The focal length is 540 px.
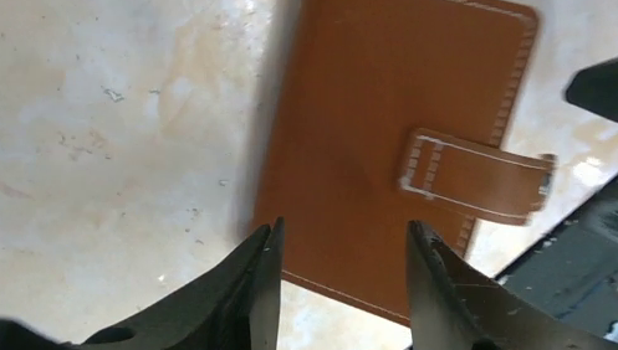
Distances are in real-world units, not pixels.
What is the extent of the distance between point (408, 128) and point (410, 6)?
0.037m

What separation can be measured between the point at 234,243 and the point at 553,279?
0.677 ft

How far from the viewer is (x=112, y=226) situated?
0.570ft

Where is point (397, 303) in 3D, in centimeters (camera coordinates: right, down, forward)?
(3.0, 4.3, 17.8)

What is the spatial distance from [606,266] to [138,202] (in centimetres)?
28.9

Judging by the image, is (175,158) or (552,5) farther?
(552,5)

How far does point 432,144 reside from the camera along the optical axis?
164 mm

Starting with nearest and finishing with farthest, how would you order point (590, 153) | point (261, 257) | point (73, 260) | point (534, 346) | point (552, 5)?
point (534, 346), point (261, 257), point (73, 260), point (552, 5), point (590, 153)

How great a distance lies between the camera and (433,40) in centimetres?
16.1

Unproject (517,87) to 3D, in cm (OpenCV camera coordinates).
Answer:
(6.2, -2.6, 15.5)

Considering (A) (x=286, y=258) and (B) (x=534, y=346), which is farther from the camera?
(A) (x=286, y=258)

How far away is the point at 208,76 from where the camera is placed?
17.2 centimetres

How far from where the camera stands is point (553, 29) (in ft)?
0.791

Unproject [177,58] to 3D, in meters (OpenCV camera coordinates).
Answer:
(-0.040, -0.035, 0.165)

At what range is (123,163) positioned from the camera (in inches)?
6.64

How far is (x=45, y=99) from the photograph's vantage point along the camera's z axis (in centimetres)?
15.2

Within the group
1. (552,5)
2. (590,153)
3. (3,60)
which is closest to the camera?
(3,60)

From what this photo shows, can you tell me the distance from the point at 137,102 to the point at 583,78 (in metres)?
0.150

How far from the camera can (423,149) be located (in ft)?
0.542

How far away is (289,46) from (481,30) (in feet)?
0.208

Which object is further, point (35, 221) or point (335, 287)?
point (335, 287)

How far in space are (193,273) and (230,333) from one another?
0.389 feet

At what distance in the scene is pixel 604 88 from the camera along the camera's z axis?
0.599 ft
